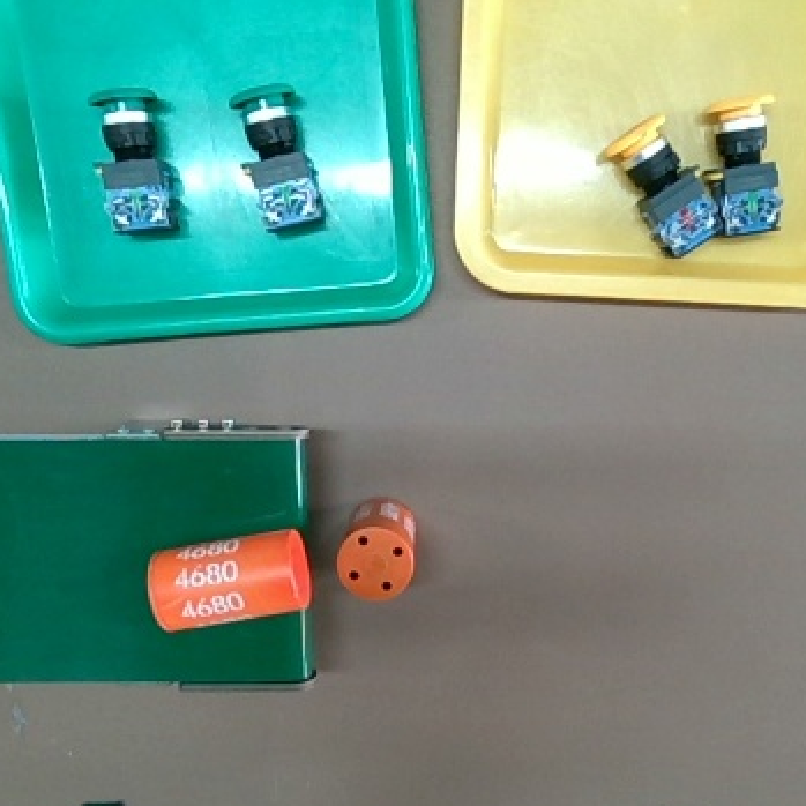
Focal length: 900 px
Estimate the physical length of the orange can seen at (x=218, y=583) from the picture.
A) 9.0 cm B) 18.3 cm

A

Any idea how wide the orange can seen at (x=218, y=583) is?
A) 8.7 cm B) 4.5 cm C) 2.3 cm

B

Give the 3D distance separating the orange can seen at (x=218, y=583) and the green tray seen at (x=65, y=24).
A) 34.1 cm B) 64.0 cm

A

